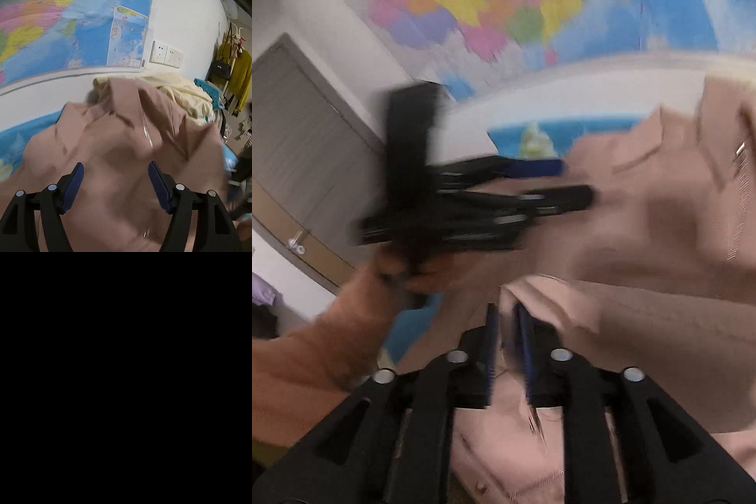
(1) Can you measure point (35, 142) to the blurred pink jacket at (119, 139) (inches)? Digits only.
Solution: 7.0
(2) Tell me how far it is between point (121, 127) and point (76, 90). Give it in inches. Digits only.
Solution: 6.3
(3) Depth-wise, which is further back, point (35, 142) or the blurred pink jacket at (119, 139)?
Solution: blurred pink jacket at (119, 139)
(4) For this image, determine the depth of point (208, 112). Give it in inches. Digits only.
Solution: 14.9
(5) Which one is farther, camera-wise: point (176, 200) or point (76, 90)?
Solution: point (76, 90)
